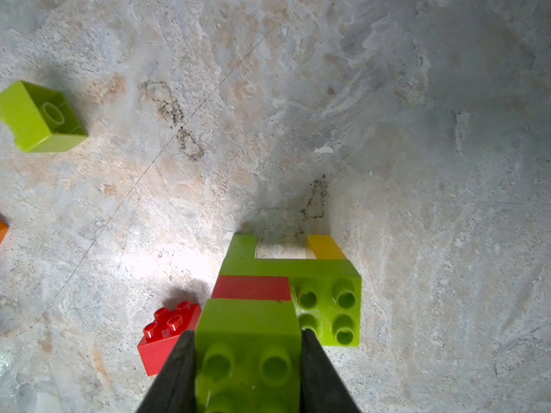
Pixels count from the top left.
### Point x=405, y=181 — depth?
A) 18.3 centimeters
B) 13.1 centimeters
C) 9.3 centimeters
A

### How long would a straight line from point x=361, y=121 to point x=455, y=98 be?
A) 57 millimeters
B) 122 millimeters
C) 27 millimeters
A

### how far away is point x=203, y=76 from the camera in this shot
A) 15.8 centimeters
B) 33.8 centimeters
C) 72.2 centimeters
A

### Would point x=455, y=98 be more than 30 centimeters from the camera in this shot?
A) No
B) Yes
A

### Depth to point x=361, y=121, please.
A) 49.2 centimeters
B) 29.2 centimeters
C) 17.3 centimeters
C

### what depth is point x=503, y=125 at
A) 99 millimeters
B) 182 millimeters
B

